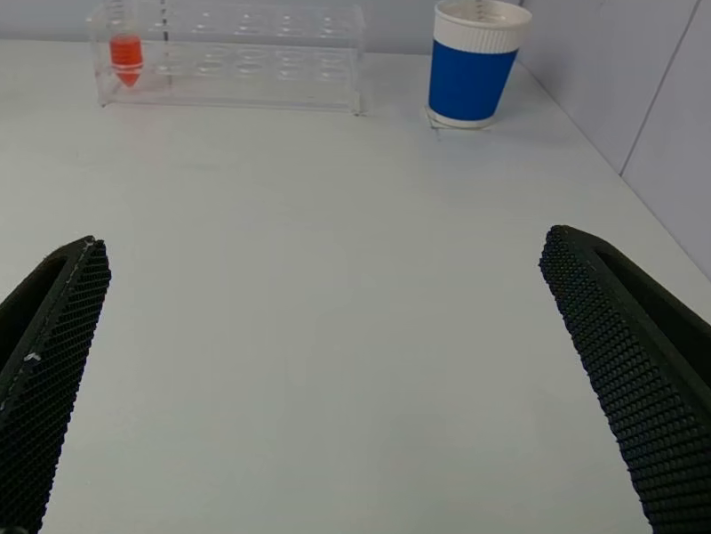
> Would you say the surface at (515,333) or the surface at (225,22) is farther from the camera? Use a full sentence.
Seen from the camera, of the surface at (515,333) and the surface at (225,22) the further one is the surface at (225,22).
> Would you say the surface at (274,406) or the surface at (41,118) is farther from the camera? Use a full sentence.
Seen from the camera, of the surface at (274,406) and the surface at (41,118) the further one is the surface at (41,118).
> Would you say the surface at (240,419) or the surface at (172,20) is farther from the camera? Use a full sentence.
Seen from the camera, of the surface at (240,419) and the surface at (172,20) the further one is the surface at (172,20).
> i need the depth for the surface at (302,240)
Use a full sentence.
The z-distance from the camera to the surface at (302,240) is 0.365 m.
